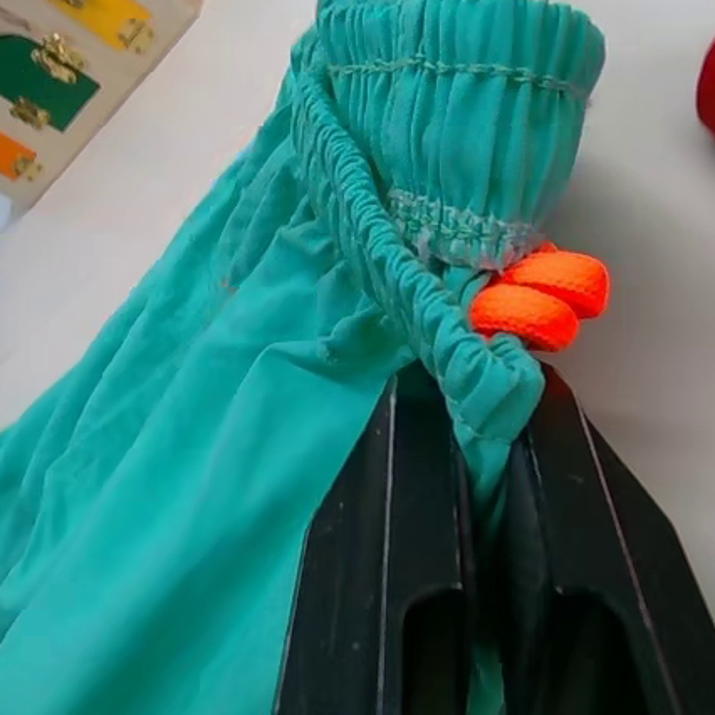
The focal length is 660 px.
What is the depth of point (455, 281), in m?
0.08
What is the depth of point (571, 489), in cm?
6.2
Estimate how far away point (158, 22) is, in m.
0.53
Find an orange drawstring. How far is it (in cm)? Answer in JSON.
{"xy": [553, 289], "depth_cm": 7.4}
